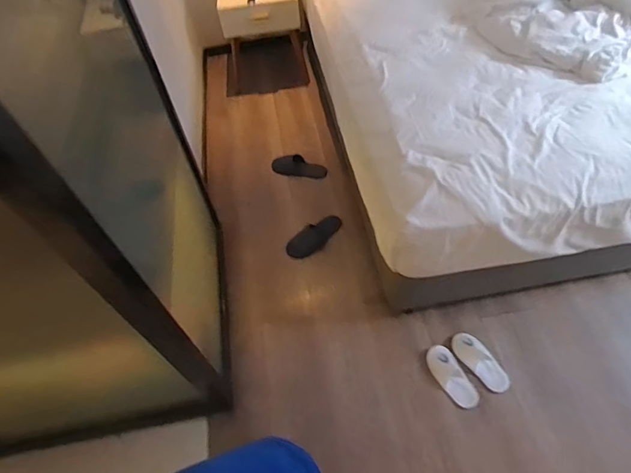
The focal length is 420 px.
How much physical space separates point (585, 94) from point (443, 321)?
0.877 meters

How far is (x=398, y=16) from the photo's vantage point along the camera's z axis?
1732 mm

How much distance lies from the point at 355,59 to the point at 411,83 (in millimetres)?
218

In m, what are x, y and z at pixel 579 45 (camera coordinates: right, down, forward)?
(0.858, -0.621, 1.376)

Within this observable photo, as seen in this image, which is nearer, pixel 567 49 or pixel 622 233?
pixel 622 233

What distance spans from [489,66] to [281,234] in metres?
0.987

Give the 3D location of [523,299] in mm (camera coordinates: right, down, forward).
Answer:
(787, 240, 1602)

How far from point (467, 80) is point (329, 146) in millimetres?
810

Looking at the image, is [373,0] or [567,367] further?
[373,0]

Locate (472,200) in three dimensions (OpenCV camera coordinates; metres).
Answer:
(0.406, -0.092, 1.091)

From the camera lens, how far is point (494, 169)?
112.9 centimetres

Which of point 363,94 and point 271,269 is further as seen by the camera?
point 271,269

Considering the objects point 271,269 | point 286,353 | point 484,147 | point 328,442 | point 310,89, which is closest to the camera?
point 484,147

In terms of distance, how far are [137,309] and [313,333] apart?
63.3cm

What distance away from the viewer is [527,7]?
151.3 cm

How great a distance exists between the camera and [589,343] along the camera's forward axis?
149.9cm

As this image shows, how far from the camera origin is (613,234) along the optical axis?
4.090 feet

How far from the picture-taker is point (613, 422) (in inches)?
52.51

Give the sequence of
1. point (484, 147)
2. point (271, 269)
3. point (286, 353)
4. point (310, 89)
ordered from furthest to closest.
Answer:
1. point (310, 89)
2. point (271, 269)
3. point (286, 353)
4. point (484, 147)

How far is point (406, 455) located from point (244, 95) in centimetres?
196.2

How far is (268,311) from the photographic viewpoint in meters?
1.538

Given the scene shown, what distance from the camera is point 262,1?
2.120 metres

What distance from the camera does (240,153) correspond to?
6.738 feet
